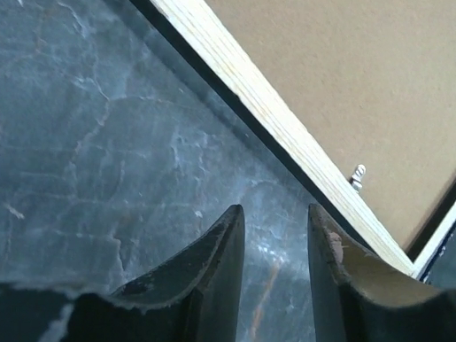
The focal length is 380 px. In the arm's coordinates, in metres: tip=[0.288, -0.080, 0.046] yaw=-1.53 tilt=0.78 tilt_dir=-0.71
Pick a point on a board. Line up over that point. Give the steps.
Board: pixel (366, 45)
Going straight down, the gripper lands at: (225, 178)
Offset right in the picture ≈ 0.078 m
Offset up in the picture ≈ 0.059 m
Picture right, in the arm's axes = (cos(yaw), sin(yaw)) = (cos(-1.53), sin(-1.53)) = (0.041, -0.999)
Picture up, in the arm's axes = (-sin(yaw), cos(yaw)) = (0.999, 0.041)
Move = offset right * picture right + offset up * picture up = 0.078 * (0.041, -0.999) + 0.059 * (0.999, 0.041) = (0.062, -0.076) m
Goal = tip + move = (0.288, -0.080) + (0.062, -0.076) = (0.350, -0.156) m
Length of the move = sqrt(0.062^2 + (-0.076)^2) = 0.098 m
Lined up already (within 0.02 m)? 0.098 >= 0.02, so no
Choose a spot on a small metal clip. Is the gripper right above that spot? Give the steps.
Small metal clip: pixel (355, 181)
Going straight down, the gripper lands at: (225, 178)
Offset right in the picture ≈ 0.077 m
Offset up in the picture ≈ -0.016 m
Picture right, in the arm's axes = (cos(yaw), sin(yaw)) = (cos(-1.53), sin(-1.53)) = (0.041, -0.999)
Picture up, in the arm's axes = (-sin(yaw), cos(yaw)) = (0.999, 0.041)
Move = offset right * picture right + offset up * picture up = 0.077 * (0.041, -0.999) + (-0.016) * (0.999, 0.041) = (-0.013, -0.078) m
Goal = tip + move = (0.288, -0.080) + (-0.013, -0.078) = (0.275, -0.158) m
Length of the move = sqrt((-0.013)^2 + (-0.078)^2) = 0.079 m
Lined up (within 0.02 m)? 0.079 >= 0.02, so no
